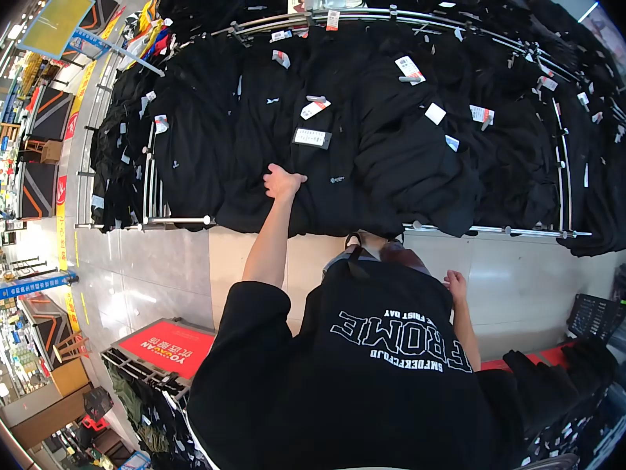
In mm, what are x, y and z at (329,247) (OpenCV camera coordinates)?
(98, 72, 1410)

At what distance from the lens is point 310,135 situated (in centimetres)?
62.3

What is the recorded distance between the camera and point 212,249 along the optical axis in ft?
5.091

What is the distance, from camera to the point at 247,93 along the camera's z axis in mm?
683

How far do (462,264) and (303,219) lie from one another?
3.838 feet

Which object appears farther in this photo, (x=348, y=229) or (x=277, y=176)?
(x=348, y=229)

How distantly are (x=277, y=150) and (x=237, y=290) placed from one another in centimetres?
48.3

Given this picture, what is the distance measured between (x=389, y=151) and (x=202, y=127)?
0.579 m

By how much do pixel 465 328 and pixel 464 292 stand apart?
135 mm

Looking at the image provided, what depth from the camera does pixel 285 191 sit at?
52.4 centimetres

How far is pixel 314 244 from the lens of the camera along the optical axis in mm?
1425

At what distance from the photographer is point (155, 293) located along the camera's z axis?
1640 millimetres

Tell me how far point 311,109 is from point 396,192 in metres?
0.336

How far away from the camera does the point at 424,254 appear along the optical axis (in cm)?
133.9

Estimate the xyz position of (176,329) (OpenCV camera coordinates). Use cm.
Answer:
(-96.4, 66.6, 141.1)

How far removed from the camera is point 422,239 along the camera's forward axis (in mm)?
1296

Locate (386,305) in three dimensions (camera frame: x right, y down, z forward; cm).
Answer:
(11.7, 11.0, 35.6)

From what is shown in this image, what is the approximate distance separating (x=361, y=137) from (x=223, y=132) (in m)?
0.436

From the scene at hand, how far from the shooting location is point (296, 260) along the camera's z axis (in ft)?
4.723

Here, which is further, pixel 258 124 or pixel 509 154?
pixel 258 124
